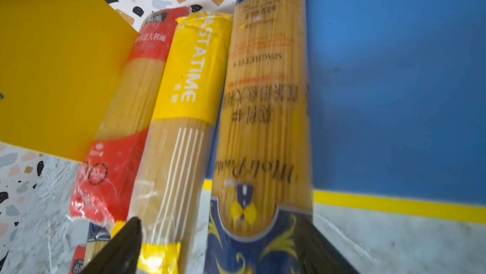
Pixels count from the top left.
[request] If the gripper moves 0.2m in the direction it points, is it still short of the red pack at (109, 168), or not?
A: No B: Yes
[reply] A
[request] Looking at the image, how far left or right of the fingertips is the red pack at (109, 168)?
A: right 0.111m B: left 0.111m
[reply] B
